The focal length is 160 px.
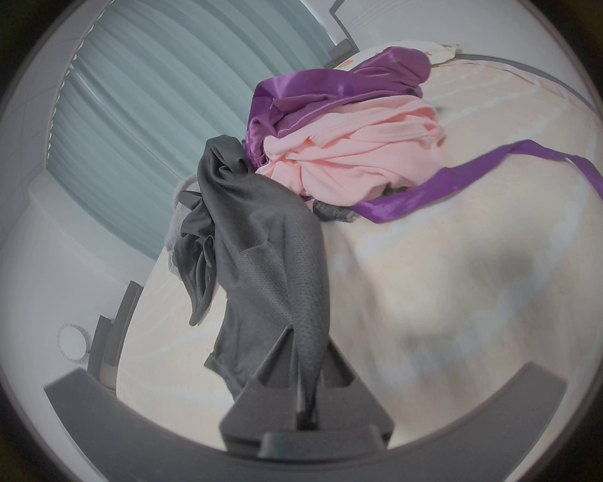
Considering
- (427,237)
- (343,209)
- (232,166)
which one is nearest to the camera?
(427,237)

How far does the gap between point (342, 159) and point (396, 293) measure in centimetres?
10.0

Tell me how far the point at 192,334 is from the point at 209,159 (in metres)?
0.248

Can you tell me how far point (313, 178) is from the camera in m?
0.145

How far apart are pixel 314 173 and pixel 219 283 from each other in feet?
0.566

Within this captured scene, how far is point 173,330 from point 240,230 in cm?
24.7

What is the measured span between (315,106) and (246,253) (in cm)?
14.4

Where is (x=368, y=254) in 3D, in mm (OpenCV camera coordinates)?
(45, 9, 104)

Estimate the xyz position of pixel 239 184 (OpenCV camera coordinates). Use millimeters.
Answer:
(-68, -63, 170)

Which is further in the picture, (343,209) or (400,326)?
(343,209)

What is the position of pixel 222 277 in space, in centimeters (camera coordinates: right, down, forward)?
(-8.5, 3.9, 16.4)

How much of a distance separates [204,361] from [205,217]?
184 millimetres

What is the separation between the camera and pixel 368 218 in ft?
0.377

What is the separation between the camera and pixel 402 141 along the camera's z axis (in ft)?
0.292

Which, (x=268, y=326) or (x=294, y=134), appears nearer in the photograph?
(x=268, y=326)

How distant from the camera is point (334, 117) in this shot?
115mm

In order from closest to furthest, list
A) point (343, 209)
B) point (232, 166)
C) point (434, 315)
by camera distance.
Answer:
point (434, 315) < point (343, 209) < point (232, 166)

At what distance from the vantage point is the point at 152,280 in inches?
25.59

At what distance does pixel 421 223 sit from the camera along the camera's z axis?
3.55 inches

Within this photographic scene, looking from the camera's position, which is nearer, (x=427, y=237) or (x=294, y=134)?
(x=427, y=237)

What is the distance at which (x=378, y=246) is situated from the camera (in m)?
0.102

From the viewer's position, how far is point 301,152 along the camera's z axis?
0.454 ft

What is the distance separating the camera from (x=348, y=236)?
0.122 m
